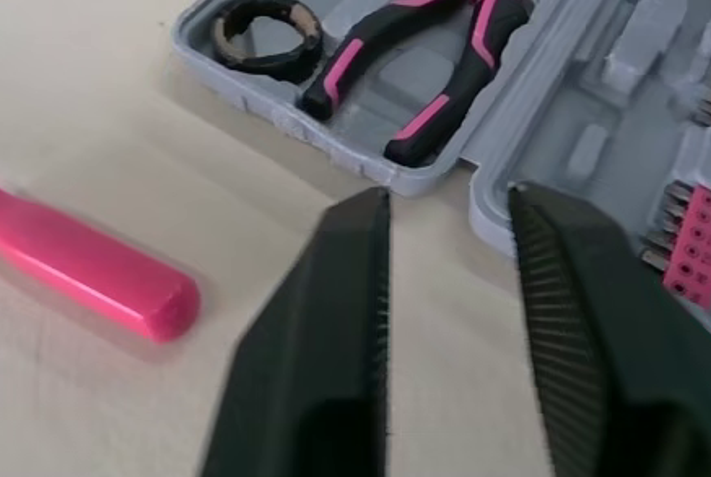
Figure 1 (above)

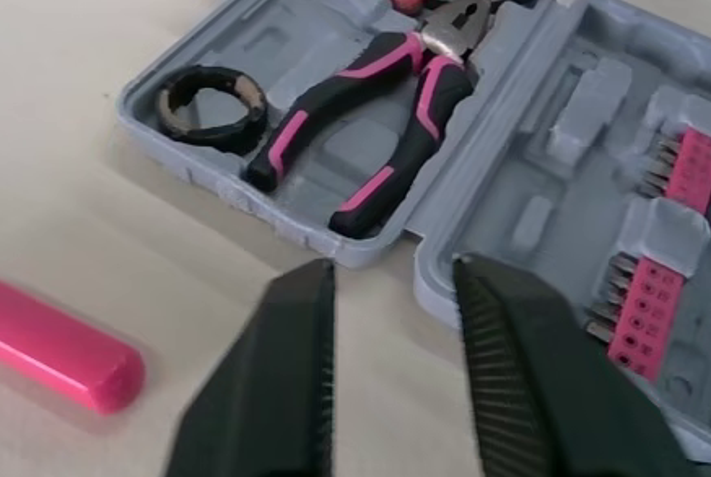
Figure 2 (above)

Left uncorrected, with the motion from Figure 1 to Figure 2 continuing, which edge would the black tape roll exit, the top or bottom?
bottom

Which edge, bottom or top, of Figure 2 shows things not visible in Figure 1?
top

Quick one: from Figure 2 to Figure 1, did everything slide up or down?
up

